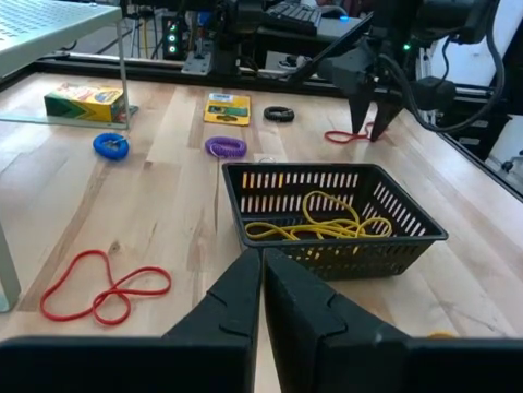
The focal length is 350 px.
The gripper's remaining advance to be level with the purple coil is 36.1cm.
Counting only the direction the gripper points, the black slotted basket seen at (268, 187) is ahead of the jaw tips by 22.3cm.
The TCP must translate sideways to align with the black slotted basket, by 2.6cm to the right.
The lateral correction needed for the purple coil is to the left.
